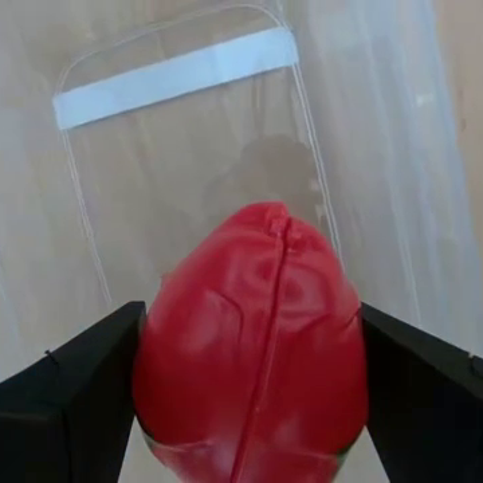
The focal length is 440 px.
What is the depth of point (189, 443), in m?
0.074
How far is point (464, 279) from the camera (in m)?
0.133
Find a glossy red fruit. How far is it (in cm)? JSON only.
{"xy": [248, 388], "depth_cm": 7.1}
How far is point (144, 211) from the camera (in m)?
0.148
